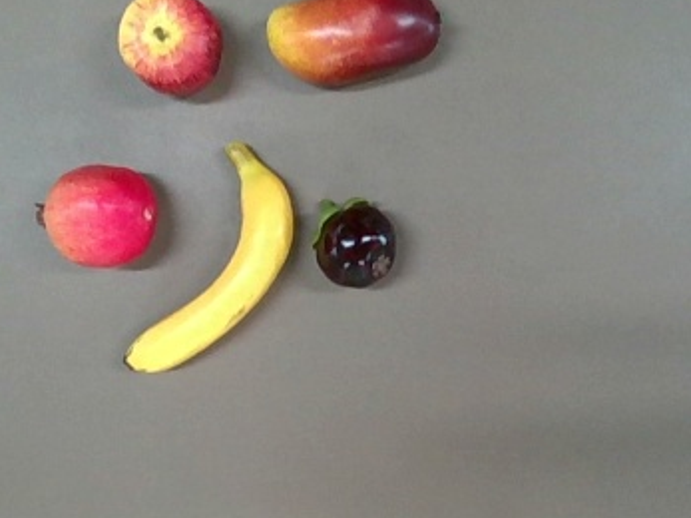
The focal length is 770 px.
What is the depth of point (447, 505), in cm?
62.4
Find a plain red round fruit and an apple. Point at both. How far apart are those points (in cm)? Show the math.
Plain red round fruit: pixel (100, 212), depth ≈ 53.5 cm
Apple: pixel (170, 36), depth ≈ 52.1 cm
Difference across the image ≈ 12.7 cm
Depth difference = 53.5 - 52.1 = 1.4 cm
Distance = √(difference across the image² + depth difference²) = √(12.7² + 1.4²) = 12.8 cm
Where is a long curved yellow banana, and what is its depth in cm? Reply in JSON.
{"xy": [194, 327], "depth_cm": 57.7}
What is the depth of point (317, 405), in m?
0.617
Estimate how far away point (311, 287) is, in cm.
60.4
